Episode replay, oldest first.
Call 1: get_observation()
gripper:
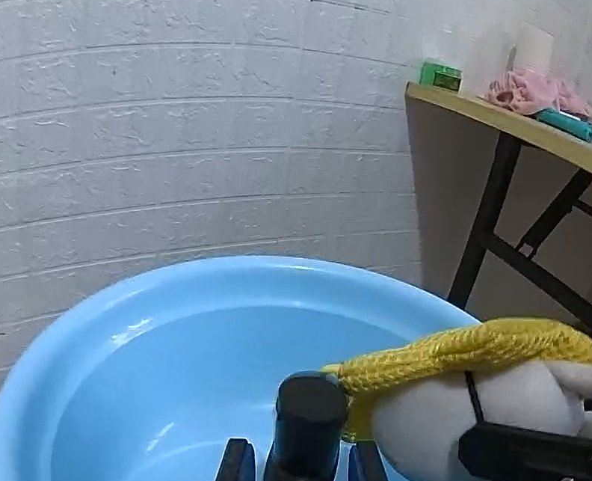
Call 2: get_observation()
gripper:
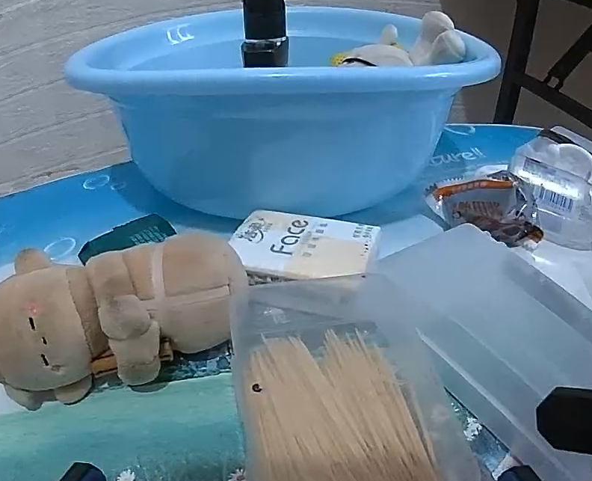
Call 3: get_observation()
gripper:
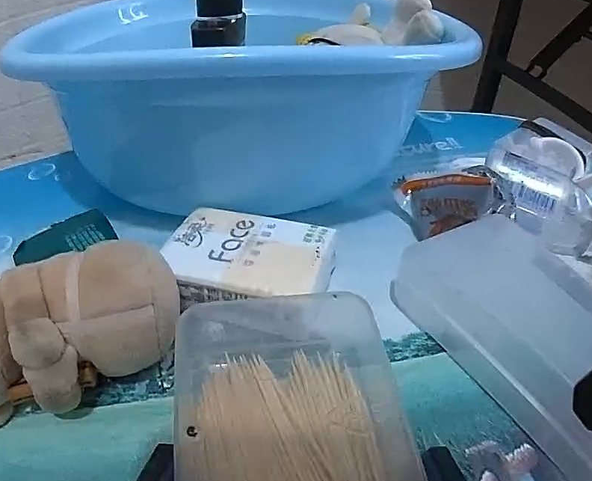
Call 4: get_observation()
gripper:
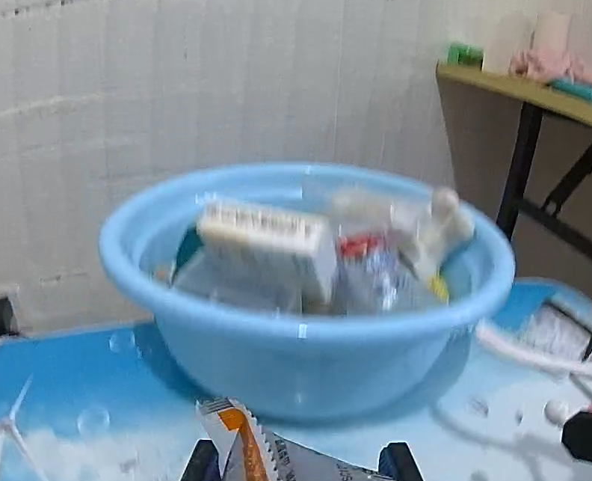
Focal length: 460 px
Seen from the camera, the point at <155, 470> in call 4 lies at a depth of 0.21 metres.
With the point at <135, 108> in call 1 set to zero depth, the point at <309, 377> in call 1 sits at -0.42 metres.
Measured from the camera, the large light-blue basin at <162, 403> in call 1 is 0.24 metres away.
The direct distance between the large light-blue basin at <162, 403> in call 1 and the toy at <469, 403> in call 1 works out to 0.18 metres.
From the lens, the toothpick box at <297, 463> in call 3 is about 0.10 metres away.
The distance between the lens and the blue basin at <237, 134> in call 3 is 0.17 metres.
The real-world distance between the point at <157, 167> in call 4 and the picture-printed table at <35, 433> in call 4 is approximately 0.57 metres.
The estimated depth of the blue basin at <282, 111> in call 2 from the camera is 0.18 metres.
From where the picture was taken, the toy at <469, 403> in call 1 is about 0.13 metres away.
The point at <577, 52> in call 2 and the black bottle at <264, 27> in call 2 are 0.72 metres apart.
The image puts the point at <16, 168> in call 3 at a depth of 0.28 metres.
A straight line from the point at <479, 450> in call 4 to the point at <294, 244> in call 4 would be 0.16 metres long.
